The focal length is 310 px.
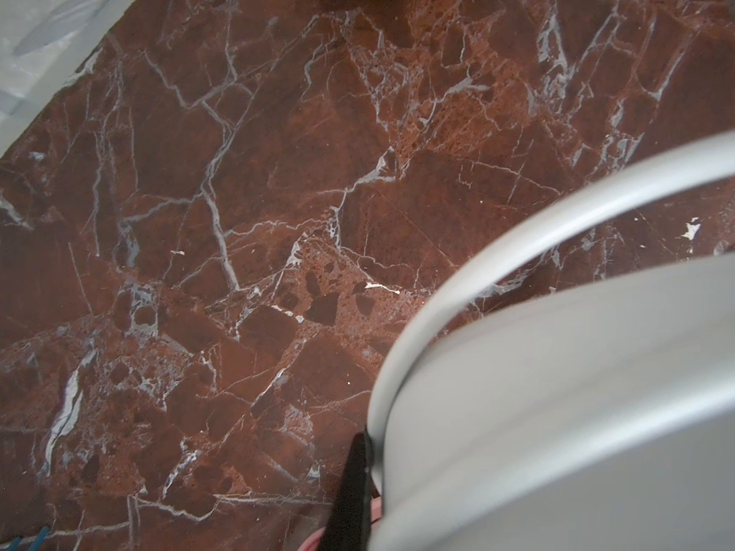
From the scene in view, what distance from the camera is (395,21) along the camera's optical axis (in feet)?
0.734

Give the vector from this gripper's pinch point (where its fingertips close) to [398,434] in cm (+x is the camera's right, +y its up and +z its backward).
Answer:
(0.6, 1.5, 2.0)

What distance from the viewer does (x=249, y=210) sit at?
9.76 inches

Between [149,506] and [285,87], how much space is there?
35.4cm

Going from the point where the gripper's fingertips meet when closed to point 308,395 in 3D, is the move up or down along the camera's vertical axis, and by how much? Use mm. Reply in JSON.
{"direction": "down", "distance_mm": 40}

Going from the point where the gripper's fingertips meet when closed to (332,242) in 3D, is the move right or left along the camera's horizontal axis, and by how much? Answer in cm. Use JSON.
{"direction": "left", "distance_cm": 2.9}

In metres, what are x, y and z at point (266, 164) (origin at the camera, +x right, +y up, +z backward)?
(-0.079, 0.081, -0.243)

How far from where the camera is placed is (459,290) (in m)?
0.065

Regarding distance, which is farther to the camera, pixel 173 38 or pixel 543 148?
pixel 173 38

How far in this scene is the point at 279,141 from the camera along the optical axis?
0.790ft

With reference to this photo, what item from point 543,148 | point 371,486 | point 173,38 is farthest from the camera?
point 173,38

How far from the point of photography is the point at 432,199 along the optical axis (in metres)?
0.231

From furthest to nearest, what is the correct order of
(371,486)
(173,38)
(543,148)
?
(173,38) → (543,148) → (371,486)

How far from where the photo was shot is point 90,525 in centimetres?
28.8

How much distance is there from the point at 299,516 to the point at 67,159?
13.37 inches

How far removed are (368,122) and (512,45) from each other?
11.3 cm

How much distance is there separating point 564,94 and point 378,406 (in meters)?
0.243

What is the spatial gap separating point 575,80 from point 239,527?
0.423 metres

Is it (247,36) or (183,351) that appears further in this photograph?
(183,351)

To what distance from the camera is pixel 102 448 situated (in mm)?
281

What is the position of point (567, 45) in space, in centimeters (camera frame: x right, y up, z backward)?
(14.0, 15.0, -21.2)

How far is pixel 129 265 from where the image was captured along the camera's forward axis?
0.264 m

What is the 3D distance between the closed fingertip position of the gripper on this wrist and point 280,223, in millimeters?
189

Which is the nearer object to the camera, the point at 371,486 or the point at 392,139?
the point at 371,486

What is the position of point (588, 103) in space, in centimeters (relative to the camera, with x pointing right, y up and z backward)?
(15.6, 11.3, -21.3)

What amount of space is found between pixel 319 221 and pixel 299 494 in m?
0.213

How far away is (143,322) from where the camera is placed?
0.266m
